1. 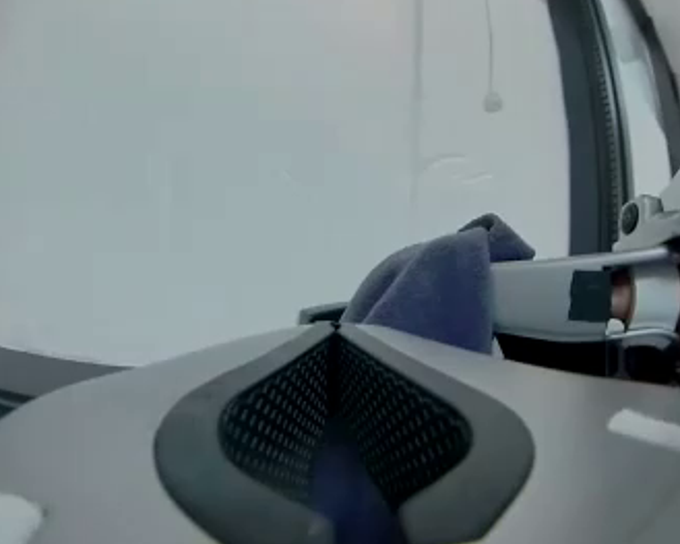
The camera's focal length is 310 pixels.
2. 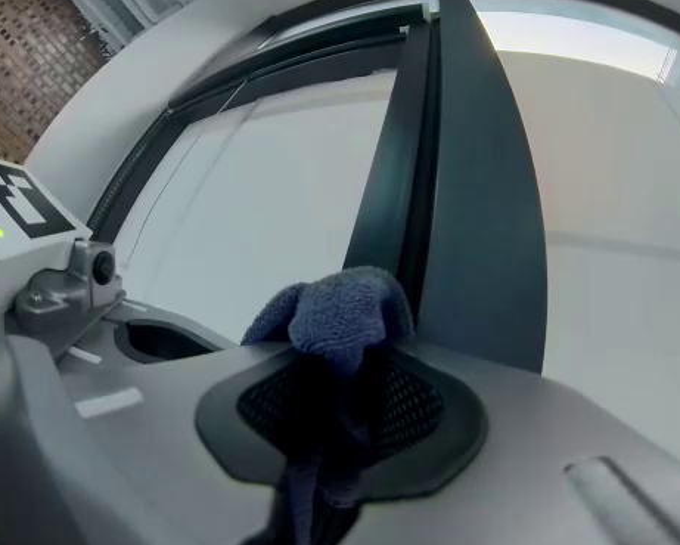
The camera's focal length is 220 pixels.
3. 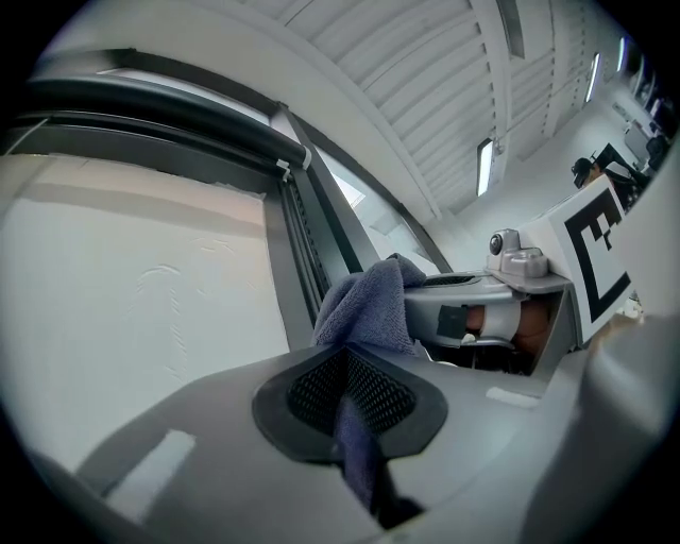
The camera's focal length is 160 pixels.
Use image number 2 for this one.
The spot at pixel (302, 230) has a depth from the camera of 26.1 centimeters.
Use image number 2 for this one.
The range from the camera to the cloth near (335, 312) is 8.5 centimeters.
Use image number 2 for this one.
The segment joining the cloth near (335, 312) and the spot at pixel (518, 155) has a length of 15.0 centimeters.
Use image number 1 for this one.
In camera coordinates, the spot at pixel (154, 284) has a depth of 21.1 centimeters.
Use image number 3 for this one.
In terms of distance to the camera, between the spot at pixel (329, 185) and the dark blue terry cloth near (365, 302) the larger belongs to the spot at pixel (329, 185).
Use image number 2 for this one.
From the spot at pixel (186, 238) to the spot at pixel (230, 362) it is 37.3 centimeters.
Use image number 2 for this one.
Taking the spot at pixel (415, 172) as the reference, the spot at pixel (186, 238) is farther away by 22.3 centimeters.
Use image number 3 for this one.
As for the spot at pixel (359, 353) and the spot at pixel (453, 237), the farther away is the spot at pixel (453, 237).
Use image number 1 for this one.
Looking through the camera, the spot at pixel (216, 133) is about 21.0 centimeters away.
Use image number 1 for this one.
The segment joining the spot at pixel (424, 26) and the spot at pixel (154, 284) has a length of 39.2 centimeters.
